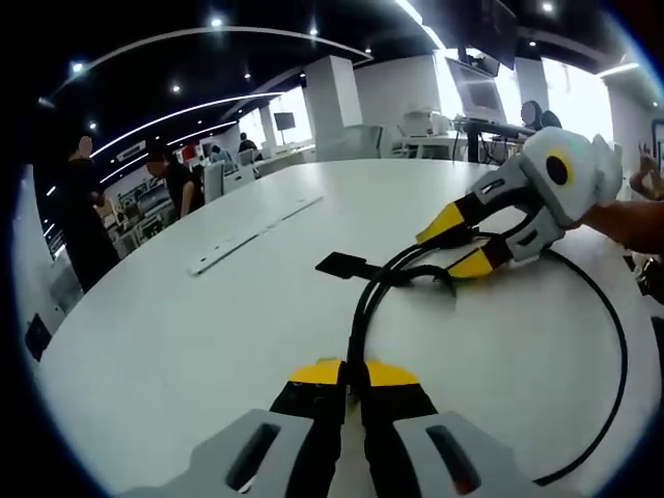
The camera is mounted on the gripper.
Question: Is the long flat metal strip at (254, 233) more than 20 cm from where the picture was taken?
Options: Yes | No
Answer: Yes

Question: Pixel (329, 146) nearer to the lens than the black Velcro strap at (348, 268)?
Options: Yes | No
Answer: No

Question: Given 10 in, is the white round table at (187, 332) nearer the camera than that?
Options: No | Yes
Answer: Yes

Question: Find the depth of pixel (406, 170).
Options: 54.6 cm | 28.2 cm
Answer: 54.6 cm

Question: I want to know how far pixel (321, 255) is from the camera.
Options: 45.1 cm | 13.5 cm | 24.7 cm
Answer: 24.7 cm

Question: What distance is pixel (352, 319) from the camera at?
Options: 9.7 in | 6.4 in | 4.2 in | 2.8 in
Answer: 6.4 in

